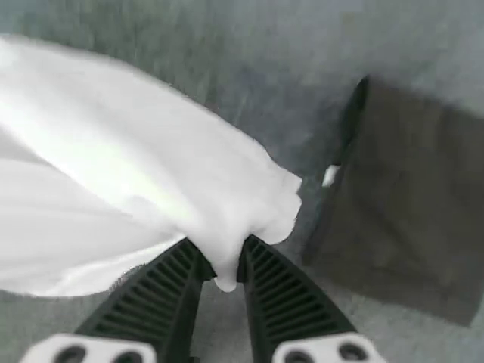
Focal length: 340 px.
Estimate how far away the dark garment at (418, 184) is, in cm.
28.0
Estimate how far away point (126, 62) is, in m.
0.27
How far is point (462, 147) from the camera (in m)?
0.28
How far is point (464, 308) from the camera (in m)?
0.28
